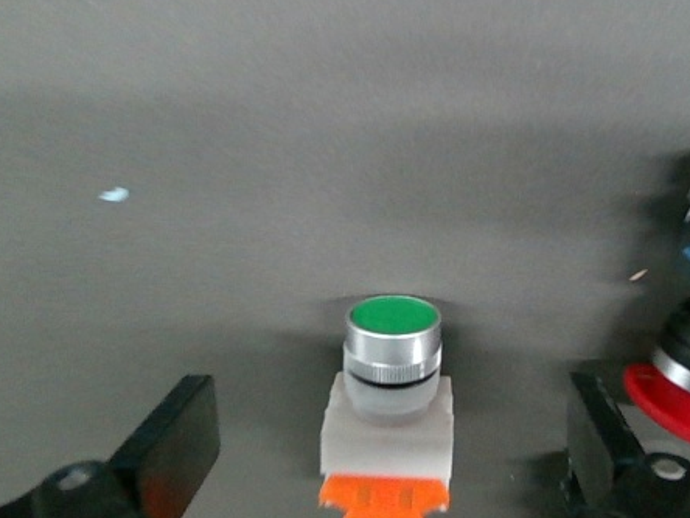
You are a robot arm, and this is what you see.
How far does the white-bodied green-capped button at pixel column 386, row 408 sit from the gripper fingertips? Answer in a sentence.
The distance separating the white-bodied green-capped button at pixel column 386, row 408 from the fingertips is 0.005 metres.
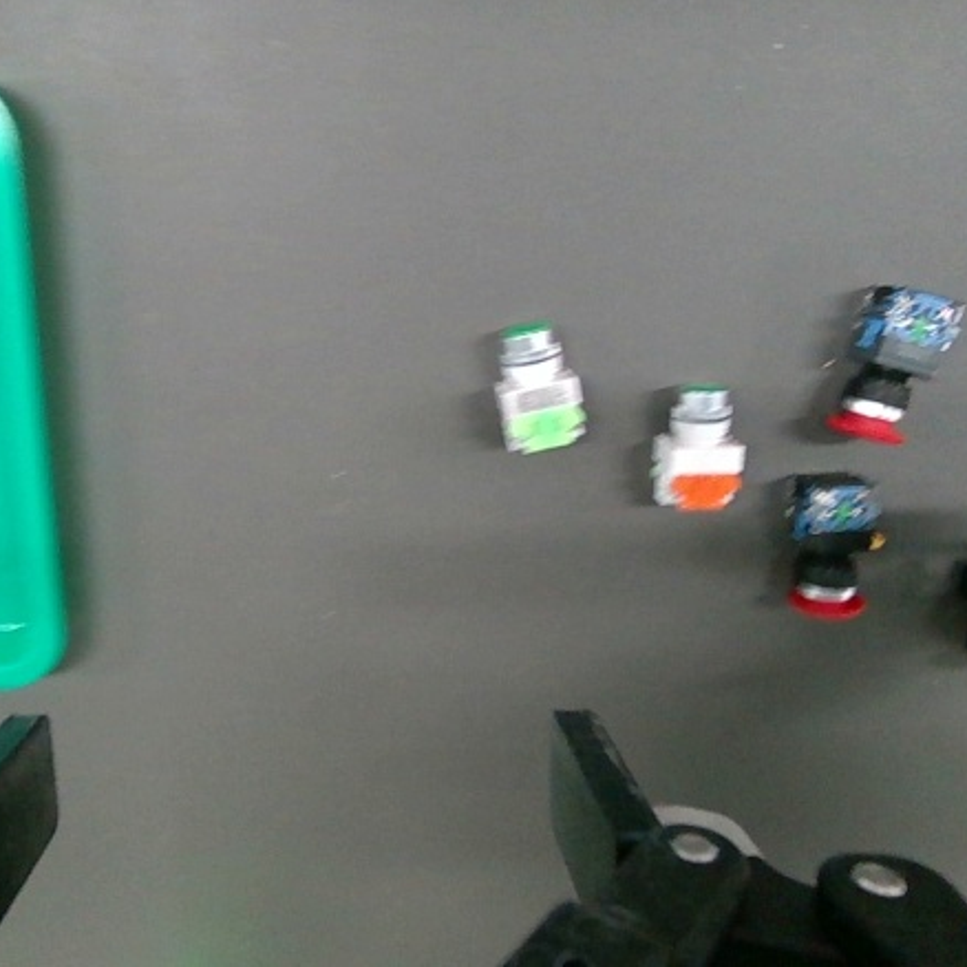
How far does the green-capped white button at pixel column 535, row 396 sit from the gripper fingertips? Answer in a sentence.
The distance separating the green-capped white button at pixel column 535, row 396 from the fingertips is 0.301 metres.
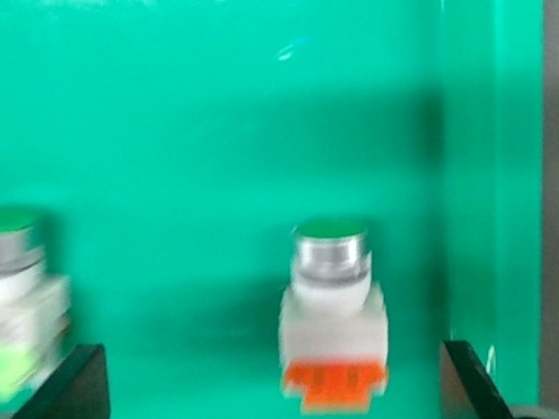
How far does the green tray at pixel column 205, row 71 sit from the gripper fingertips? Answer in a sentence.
The distance separating the green tray at pixel column 205, row 71 from the fingertips is 0.107 metres.
